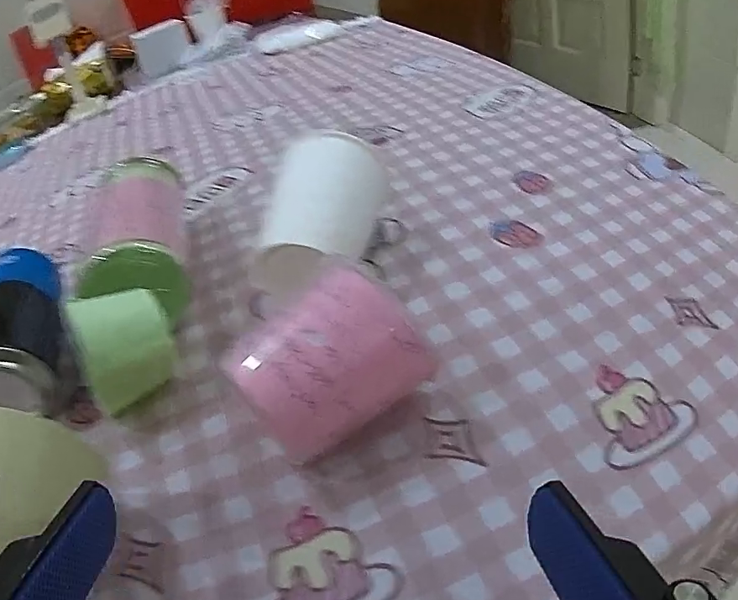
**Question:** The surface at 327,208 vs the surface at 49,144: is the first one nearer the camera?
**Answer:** yes

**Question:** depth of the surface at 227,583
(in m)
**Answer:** 0.176 m

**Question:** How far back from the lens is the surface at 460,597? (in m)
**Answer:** 0.162 m

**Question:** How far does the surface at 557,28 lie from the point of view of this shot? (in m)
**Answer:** 2.065 m

